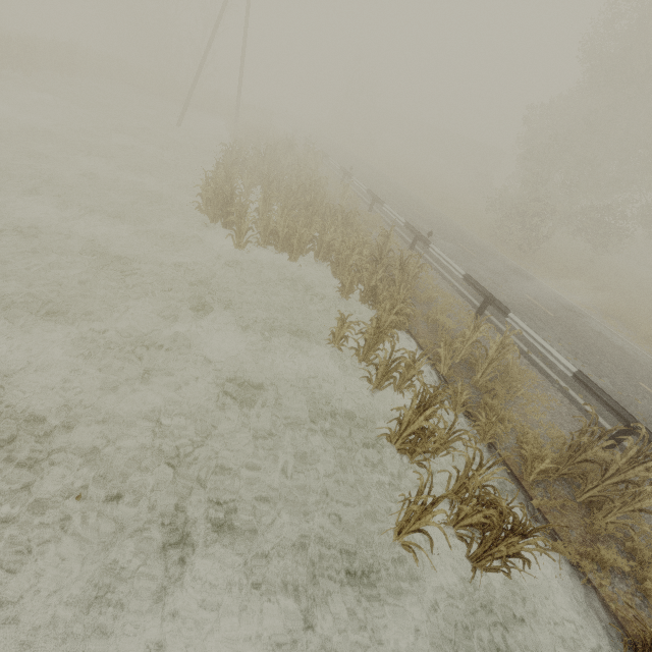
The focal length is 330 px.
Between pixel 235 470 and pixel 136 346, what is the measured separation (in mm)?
3420

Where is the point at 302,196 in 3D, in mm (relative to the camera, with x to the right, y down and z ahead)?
(-1088, -5902, 14812)

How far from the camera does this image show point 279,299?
31.9 feet

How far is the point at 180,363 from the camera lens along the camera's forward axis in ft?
22.2

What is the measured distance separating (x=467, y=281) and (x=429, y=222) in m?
9.03

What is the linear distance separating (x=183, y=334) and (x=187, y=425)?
244 centimetres

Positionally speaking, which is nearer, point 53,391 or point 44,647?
point 44,647

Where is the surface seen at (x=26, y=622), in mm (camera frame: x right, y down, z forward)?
(-3135, 3114, 3418)

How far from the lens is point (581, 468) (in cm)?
643

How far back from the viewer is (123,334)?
690 centimetres

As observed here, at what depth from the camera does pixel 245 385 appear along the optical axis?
679cm

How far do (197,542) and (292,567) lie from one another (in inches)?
53.3

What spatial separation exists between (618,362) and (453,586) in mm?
10768

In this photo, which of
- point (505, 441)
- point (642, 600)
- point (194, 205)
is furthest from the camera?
point (194, 205)

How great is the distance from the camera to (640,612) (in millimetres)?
4895

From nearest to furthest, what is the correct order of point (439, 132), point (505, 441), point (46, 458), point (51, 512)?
1. point (51, 512)
2. point (46, 458)
3. point (505, 441)
4. point (439, 132)

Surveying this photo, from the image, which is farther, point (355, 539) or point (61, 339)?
point (61, 339)

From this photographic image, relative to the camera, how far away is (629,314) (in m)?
16.3

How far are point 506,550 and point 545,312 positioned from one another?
11.3 m

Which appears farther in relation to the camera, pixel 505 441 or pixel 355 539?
pixel 505 441

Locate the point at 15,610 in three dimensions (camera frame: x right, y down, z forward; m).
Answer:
(-3.29, 3.02, 3.46)

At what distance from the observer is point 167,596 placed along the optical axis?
12.8 feet

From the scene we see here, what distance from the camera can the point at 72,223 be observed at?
9.58 m
